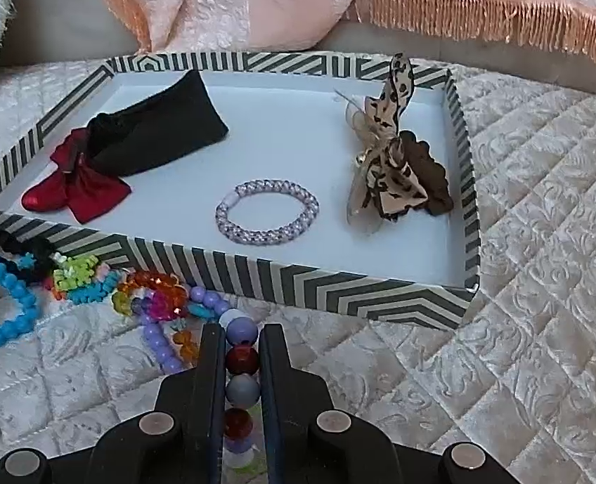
the spot at (581,420) observed depth - 16.9 centimeters
range to the spot at (469,309) - 22.0 centimeters
the spot at (183,12) camera depth - 44.7 centimeters
distance camera to the spot at (332,109) - 34.9 centimeters
camera distance difference the spot at (368,187) vs the spot at (187,469) - 16.6 centimeters
